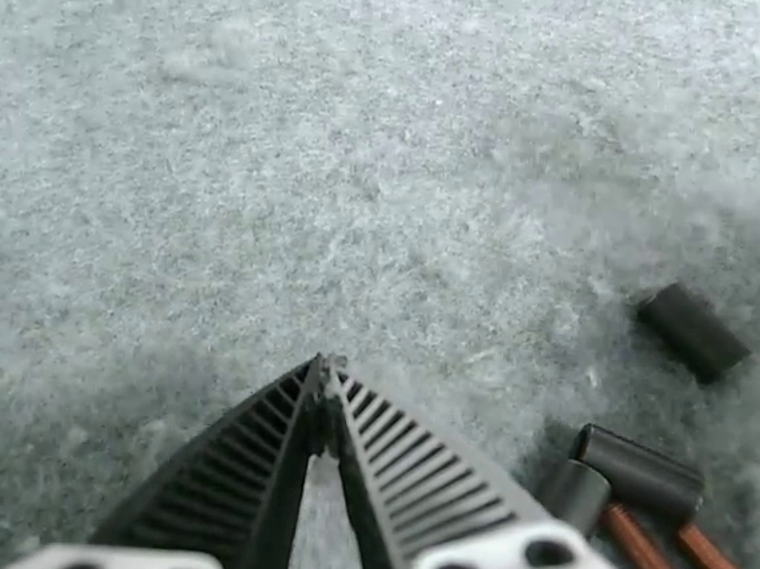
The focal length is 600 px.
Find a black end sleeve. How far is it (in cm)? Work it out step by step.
Location: (639, 467)
Edge pixels: (624, 503), (648, 448)
Span in pixels = √((648 − 624)² + (503 − 448)²) = 60 px
Actual span ≈ 1.7 cm
Depth = focal length × actual span ÷ span in pixels = 600 × 1.7 ÷ 60 = 17.0 cm
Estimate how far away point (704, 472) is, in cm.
18.4
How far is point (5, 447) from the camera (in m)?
0.17
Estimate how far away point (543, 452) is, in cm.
18.3
